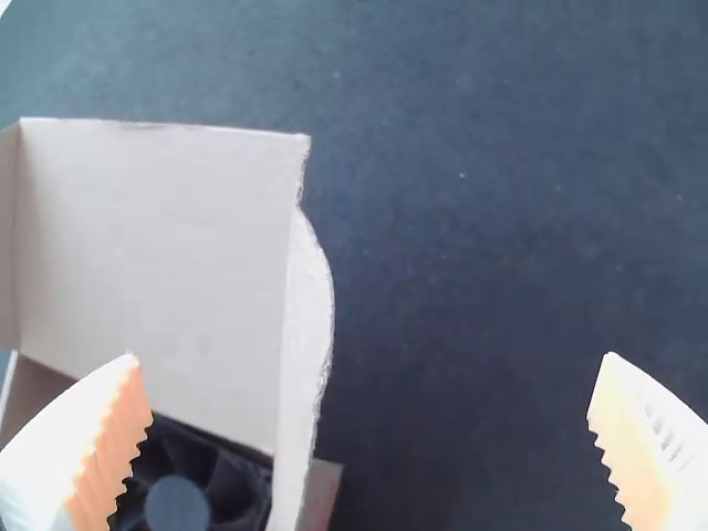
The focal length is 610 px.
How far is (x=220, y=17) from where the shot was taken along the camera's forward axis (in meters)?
0.471

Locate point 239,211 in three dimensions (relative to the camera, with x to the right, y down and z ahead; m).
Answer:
(-0.046, -0.025, 0.224)

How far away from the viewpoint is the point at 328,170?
15.42 inches

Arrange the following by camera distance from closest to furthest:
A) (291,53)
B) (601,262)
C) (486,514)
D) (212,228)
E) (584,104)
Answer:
1. (212,228)
2. (486,514)
3. (601,262)
4. (584,104)
5. (291,53)

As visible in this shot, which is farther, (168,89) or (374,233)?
(168,89)

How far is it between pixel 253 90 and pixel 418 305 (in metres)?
0.209

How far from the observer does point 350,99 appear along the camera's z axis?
410mm

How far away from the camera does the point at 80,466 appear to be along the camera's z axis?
0.092 metres

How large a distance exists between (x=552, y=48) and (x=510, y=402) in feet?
0.842

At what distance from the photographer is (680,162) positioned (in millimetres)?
348

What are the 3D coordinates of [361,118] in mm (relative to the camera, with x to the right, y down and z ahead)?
(-1, -108, 402)

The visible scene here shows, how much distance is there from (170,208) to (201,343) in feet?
0.183

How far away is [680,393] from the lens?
0.298m

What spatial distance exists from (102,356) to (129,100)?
280 millimetres

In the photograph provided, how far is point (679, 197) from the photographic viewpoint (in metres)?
0.340

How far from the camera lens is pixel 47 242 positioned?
25.6 cm

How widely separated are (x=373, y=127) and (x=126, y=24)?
0.292 metres

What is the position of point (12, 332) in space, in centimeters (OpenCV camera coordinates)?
(-18.4, 2.8, 26.9)

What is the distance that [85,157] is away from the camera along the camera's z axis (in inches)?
9.47

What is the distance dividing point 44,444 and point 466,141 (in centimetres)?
33.5

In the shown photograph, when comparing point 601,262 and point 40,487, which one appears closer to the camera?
point 40,487

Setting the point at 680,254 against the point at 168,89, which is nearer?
the point at 680,254

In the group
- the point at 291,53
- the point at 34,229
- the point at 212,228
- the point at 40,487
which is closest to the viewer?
the point at 40,487
